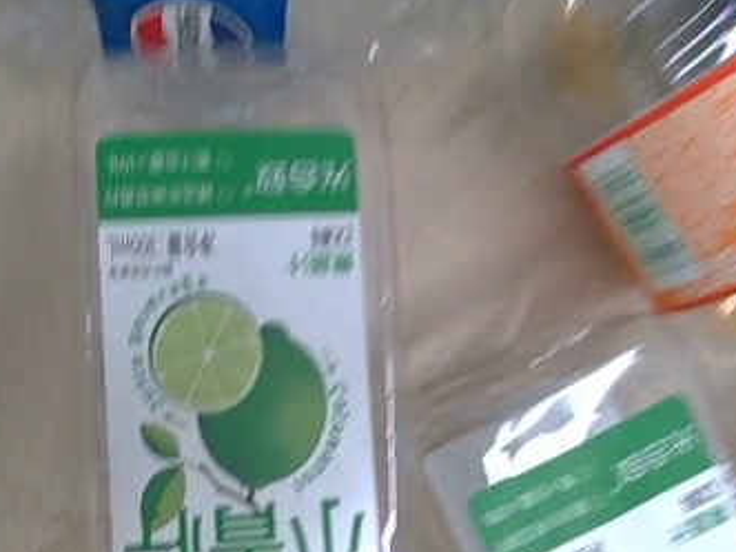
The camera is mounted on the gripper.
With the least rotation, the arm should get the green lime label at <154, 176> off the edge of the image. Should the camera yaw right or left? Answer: right
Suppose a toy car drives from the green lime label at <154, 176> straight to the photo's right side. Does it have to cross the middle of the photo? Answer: yes
